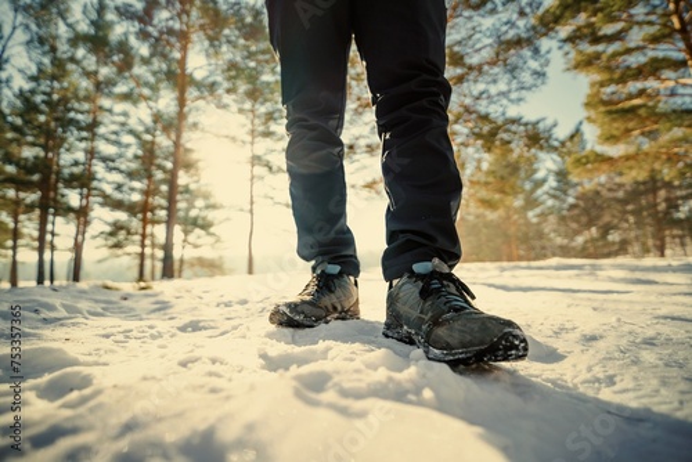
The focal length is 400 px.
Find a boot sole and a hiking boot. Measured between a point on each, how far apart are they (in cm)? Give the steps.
Boot sole: at (467, 356), depth: about 62.8 cm
Hiking boot: at (449, 320), depth: about 67.0 cm
Difference in the image plane: about 5.0 cm
Depth difference = 67.0 - 62.8 = 4.2 cm
Total distance = sqrt(difference in the image plane^2 + depth difference^2) = sqrt(5.0^2 + 4.2^2) = 6.5 cm
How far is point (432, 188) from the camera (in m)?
0.87
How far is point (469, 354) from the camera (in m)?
0.62
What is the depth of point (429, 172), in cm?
87.6
